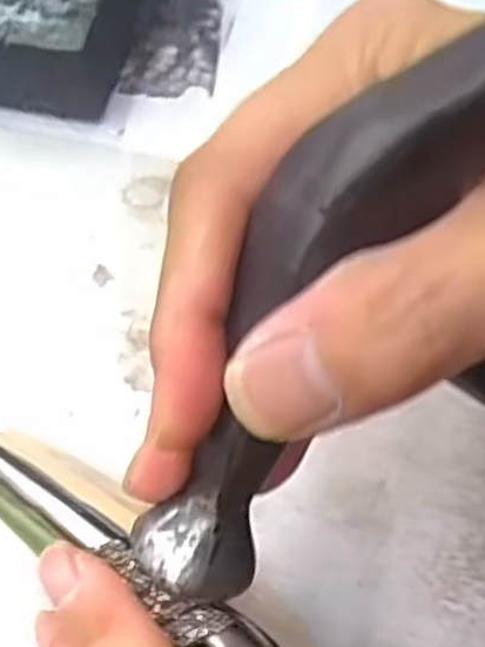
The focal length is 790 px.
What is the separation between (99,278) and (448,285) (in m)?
0.20

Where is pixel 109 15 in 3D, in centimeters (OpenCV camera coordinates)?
(-5.1, -11.3, 33.6)

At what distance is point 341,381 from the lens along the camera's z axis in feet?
0.42

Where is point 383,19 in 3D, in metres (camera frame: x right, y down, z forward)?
(0.025, -0.053, 0.160)

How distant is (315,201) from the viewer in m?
0.14

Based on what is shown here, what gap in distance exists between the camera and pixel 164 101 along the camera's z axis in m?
0.34

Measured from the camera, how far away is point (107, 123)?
0.34m

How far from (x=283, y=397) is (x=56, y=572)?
72 mm

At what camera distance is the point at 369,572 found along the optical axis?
0.823ft

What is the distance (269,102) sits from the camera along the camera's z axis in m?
0.16

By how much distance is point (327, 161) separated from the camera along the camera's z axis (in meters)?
0.14

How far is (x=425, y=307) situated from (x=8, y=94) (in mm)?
254

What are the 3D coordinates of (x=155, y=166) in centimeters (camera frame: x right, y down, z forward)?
(-3.4, -5.8, 32.7)

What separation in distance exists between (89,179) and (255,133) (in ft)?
0.60

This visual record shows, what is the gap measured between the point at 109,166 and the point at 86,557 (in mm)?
197

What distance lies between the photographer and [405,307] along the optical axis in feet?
0.41

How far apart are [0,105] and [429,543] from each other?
9.39 inches

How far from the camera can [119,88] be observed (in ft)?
1.14
